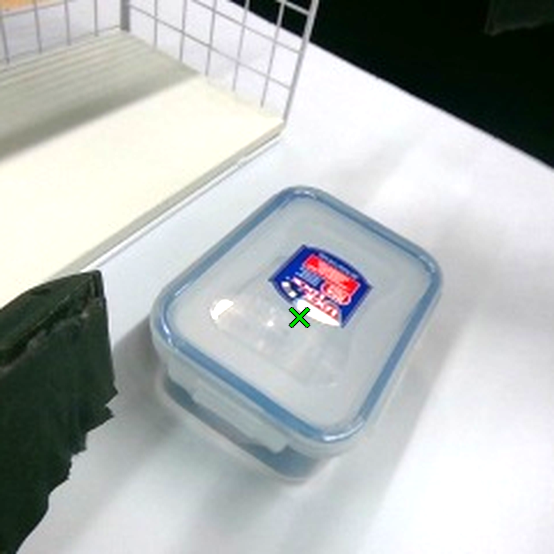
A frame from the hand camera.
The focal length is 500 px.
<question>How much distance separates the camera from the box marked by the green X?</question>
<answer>approx. 19.9 cm</answer>
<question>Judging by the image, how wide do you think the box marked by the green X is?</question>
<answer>approx. 9.4 cm</answer>
